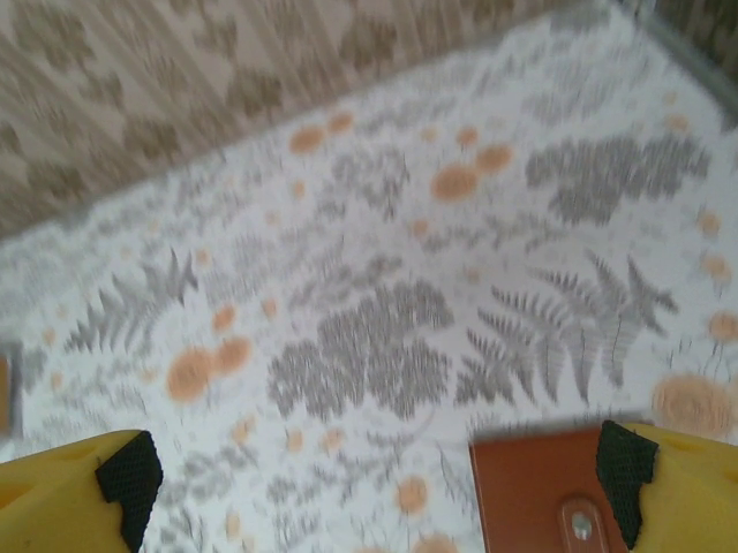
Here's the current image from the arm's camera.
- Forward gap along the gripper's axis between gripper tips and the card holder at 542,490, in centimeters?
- Around 10.7 centimeters
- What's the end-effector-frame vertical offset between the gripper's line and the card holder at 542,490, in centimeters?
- 14.4 centimeters down
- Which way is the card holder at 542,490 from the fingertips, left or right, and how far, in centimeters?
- 9.5 centimeters to the right
